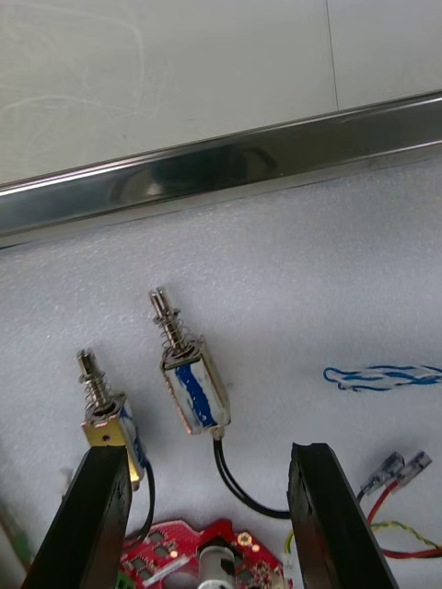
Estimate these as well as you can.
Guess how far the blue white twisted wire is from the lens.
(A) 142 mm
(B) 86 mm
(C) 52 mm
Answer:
A
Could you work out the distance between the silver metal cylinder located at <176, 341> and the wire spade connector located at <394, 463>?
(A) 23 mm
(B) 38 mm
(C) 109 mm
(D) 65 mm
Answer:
C
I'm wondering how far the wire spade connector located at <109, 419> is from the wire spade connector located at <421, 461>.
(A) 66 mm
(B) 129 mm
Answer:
B
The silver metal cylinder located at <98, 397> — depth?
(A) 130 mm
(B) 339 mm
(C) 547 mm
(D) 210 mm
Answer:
A
